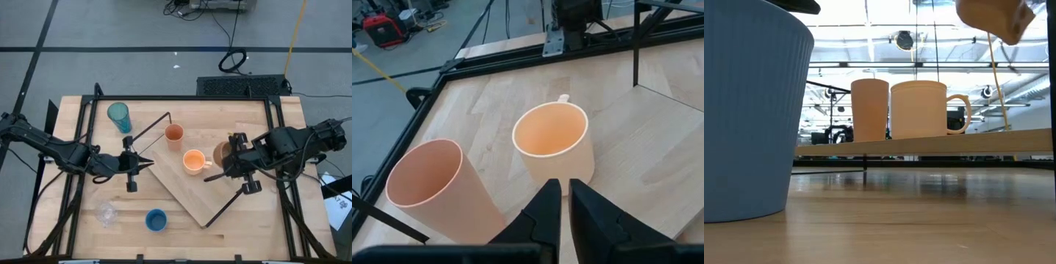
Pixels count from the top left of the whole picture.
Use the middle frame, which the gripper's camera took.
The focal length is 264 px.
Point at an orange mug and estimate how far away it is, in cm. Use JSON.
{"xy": [553, 144], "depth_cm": 34.6}
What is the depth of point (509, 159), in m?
0.461
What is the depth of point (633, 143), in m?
0.359
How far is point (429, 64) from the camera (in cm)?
298.7
